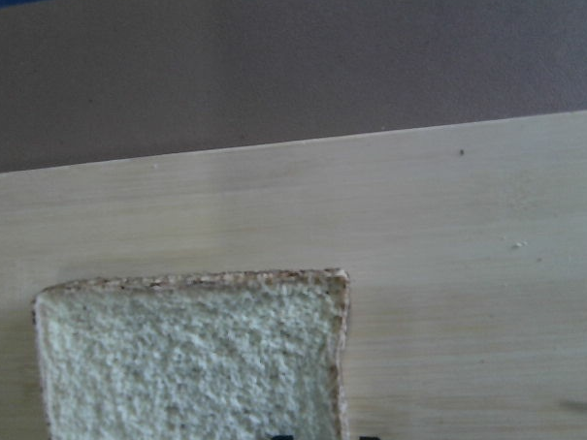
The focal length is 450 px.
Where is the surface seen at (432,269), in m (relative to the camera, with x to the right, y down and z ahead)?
(0.048, 0.017, 0.156)

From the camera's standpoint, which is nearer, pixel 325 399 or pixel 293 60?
pixel 325 399

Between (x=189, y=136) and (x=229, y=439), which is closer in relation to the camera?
(x=229, y=439)

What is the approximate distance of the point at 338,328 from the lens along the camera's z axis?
0.147m

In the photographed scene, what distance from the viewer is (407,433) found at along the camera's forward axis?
15.5 cm

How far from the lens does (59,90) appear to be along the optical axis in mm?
184

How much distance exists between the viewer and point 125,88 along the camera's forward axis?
7.11 inches

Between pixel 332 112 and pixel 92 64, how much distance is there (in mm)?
100

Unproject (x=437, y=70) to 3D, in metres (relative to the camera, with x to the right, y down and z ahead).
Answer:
(0.053, -0.056, 0.167)

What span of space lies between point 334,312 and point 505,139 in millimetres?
84

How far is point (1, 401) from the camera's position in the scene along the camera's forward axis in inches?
6.79

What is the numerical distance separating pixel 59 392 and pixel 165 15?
148mm

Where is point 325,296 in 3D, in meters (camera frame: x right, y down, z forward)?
(0.011, 0.025, 0.148)

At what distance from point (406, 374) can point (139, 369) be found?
9.2 cm

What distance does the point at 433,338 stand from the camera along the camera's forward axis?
15.5 cm

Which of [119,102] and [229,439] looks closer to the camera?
[229,439]

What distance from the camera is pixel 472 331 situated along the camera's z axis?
0.154 metres

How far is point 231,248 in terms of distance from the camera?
6.45 inches

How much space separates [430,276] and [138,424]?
0.370 feet

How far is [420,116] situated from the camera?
167 mm

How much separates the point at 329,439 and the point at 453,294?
0.064 m
